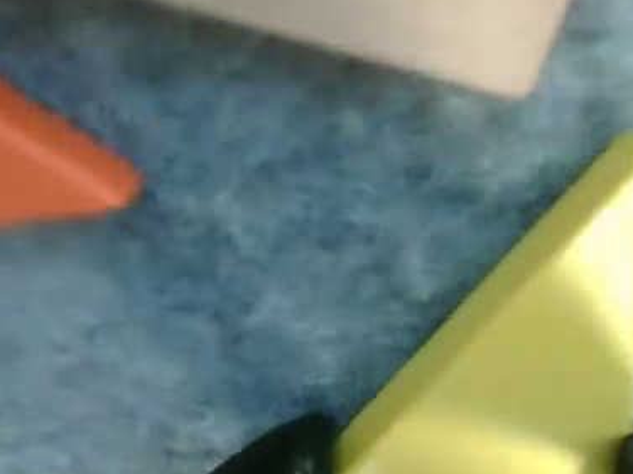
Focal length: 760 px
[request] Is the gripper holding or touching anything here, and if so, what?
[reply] Apparently the yellow block
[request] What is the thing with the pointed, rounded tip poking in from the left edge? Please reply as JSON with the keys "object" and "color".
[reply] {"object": "block", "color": "orange-red"}
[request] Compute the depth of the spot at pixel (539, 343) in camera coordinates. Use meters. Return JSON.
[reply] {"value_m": 0.097}
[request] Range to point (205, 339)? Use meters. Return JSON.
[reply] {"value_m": 0.107}
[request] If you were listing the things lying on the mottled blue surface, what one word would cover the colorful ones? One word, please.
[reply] Blocks
